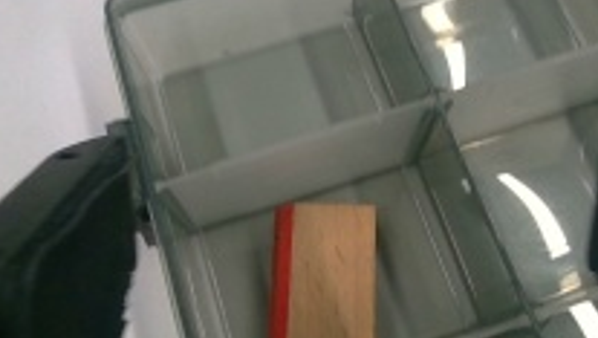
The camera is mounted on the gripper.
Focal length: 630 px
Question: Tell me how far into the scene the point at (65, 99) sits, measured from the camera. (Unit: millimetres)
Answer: about 182 mm

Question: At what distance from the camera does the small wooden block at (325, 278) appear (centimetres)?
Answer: about 14.9 cm

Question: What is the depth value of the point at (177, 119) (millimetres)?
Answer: about 179 mm

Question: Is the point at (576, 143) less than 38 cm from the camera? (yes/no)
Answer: yes

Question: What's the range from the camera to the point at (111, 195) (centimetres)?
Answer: about 7.9 cm

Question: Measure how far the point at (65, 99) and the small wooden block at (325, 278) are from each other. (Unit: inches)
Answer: about 3.7 in

